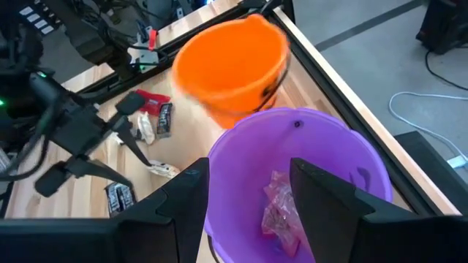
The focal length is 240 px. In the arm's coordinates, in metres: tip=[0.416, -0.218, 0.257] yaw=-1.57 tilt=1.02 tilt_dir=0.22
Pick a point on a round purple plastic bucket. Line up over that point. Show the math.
Round purple plastic bucket: at (254, 150)
Going straight down, the gripper lands at: (304, 252)
Offset right in the picture ≈ -0.039 m
Offset up in the picture ≈ 0.113 m
Picture right, in the arm's axes = (cos(yaw), sin(yaw)) = (cos(-1.57), sin(-1.57)) = (0.001, -1.000)
Picture up, in the arm's axes = (-sin(yaw), cos(yaw)) = (1.000, 0.001)
Move = offset right × picture right + offset up × picture up = -0.039 × (0.001, -1.000) + 0.113 × (1.000, 0.001) = (0.113, 0.039) m
Goal = tip + move = (0.416, -0.218) + (0.113, 0.039) = (0.529, -0.179) m
Distance to move = √(0.113² + 0.039²) = 0.120 m
Lined up before moving (within 0.02 m)? 0.120 ≥ 0.02, so no
